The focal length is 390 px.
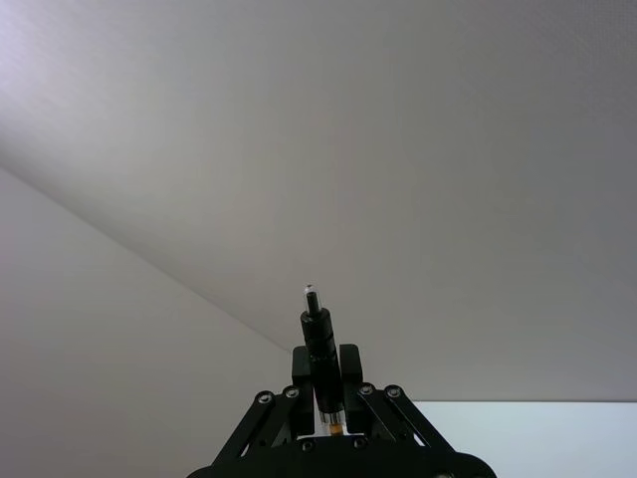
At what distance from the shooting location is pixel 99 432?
0.716m

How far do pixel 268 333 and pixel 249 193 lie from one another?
50.3 centimetres

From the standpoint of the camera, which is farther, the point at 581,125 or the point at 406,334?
the point at 406,334

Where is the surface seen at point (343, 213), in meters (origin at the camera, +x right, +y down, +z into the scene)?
(0.027, -0.025, 0.383)

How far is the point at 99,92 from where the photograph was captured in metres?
0.404

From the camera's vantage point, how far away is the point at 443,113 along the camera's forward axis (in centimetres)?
24.6

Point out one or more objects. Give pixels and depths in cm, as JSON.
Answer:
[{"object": "pen", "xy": [316, 333], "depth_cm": 14.8}]

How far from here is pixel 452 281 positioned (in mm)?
393

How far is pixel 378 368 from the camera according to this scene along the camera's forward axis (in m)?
0.716

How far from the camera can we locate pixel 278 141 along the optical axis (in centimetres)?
34.0

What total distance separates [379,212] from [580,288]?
0.176 metres

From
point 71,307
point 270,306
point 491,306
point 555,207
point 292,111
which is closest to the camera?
point 555,207

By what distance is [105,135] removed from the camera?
1.563 feet

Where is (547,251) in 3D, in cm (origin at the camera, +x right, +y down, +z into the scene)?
(18.0, 0.9, 30.2)

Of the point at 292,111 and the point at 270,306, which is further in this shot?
the point at 270,306

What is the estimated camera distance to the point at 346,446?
0.106 metres

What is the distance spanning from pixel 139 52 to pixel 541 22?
0.295 m

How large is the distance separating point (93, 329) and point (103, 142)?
439mm
